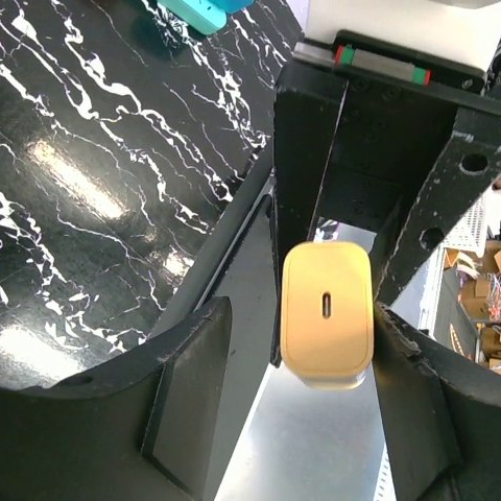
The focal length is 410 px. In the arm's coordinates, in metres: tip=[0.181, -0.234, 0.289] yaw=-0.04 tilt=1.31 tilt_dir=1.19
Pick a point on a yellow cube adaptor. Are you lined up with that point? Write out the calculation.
Yellow cube adaptor: pixel (327, 339)
Going straight down, the gripper lands at: (23, 337)
Error right in the image ≈ -0.015 m (as if seen from straight overhead; perspective puts the point's pixel right of the landing spot)
Error up in the image ≈ -0.014 m
Image right, in the arm's axes = (cos(yaw), sin(yaw)) = (cos(-0.04), sin(-0.04)) = (0.999, -0.040)
Image up, in the arm's axes = (-sin(yaw), cos(yaw)) = (0.040, 0.999)
Move = error right · image right + error up · image up = -0.015 · (0.999, -0.040) + (-0.014) · (0.040, 0.999) = (-0.016, -0.013) m
Target = tip + move = (0.181, -0.234) + (-0.016, -0.013) = (0.165, -0.247) m
Distance to move = √((-0.016)² + (-0.013)²) = 0.021 m
Lined up (within 0.02 m)? 0.021 ≥ 0.02, so no
